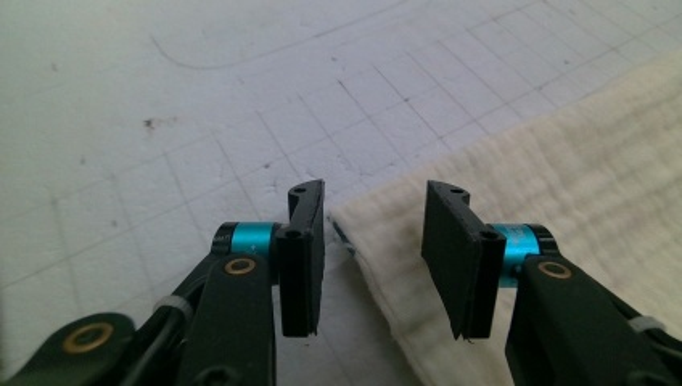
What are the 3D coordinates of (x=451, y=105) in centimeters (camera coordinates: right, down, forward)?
(4.8, -3.8, 15.3)

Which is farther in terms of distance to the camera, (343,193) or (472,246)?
(343,193)

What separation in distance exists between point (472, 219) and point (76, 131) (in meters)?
0.15

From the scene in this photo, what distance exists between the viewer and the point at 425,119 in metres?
0.15

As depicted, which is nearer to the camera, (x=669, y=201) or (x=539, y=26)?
(x=669, y=201)

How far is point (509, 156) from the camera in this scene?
139 mm

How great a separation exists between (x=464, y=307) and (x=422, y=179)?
0.06m

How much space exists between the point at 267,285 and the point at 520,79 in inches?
6.17

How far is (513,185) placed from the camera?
0.13 m

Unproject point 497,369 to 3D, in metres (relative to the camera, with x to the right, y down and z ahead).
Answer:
(0.039, 0.044, 0.086)

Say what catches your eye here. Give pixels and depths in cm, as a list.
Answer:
- cloth [565,179]: 13.7 cm

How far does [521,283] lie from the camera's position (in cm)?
6.6

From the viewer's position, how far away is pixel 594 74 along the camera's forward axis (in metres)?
0.17

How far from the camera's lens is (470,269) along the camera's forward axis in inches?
2.72

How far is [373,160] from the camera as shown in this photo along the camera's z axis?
13.6cm

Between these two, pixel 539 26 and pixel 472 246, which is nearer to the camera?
pixel 472 246

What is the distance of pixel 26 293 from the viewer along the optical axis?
0.10 metres

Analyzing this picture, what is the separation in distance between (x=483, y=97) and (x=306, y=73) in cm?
8.0
